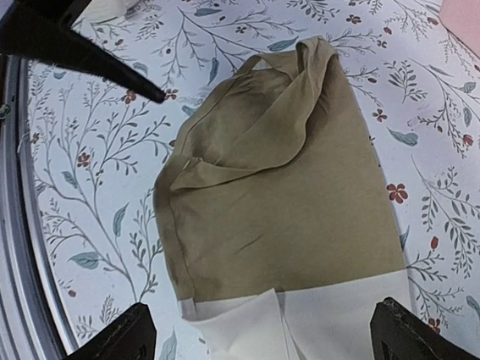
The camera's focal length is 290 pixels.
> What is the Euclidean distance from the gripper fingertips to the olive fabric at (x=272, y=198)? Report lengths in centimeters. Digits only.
11
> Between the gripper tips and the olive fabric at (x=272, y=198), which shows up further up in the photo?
the olive fabric at (x=272, y=198)
